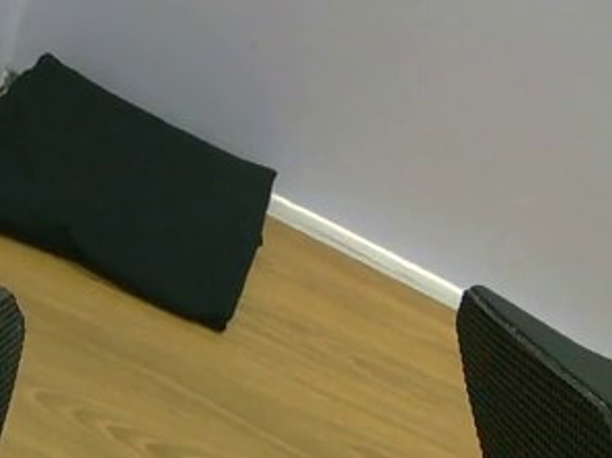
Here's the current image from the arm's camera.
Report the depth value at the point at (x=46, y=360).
52.2 centimetres

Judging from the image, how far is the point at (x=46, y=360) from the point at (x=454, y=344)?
38.7 centimetres

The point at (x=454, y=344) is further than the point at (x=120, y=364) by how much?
20.6 centimetres

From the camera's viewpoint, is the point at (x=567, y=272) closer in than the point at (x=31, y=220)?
No

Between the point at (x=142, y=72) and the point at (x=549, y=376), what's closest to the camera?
The point at (x=549, y=376)

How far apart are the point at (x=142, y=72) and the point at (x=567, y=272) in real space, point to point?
46.1 centimetres

